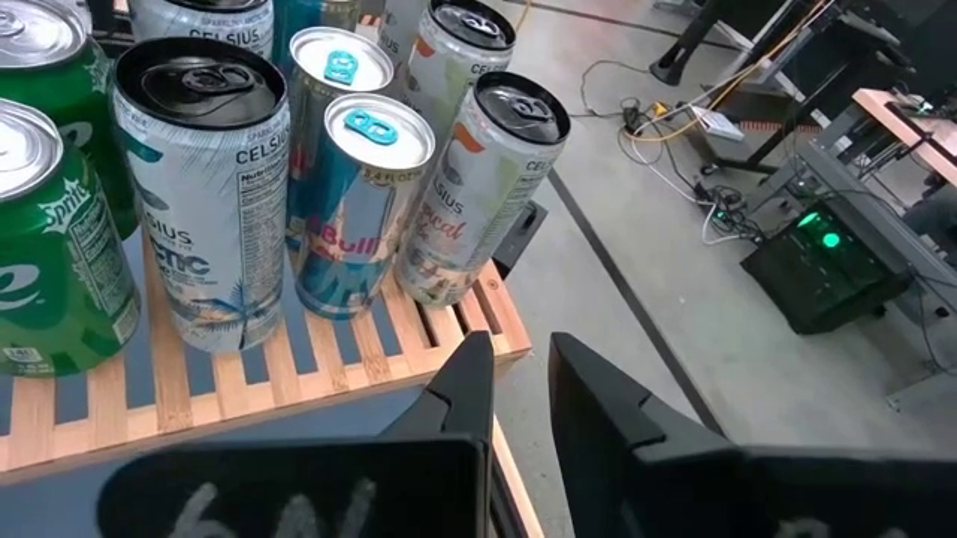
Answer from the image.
What is the Euclidean distance from the gripper fingertips to the green can at <68, 289>?
a) 301 mm
b) 120 mm
c) 190 mm
-> c
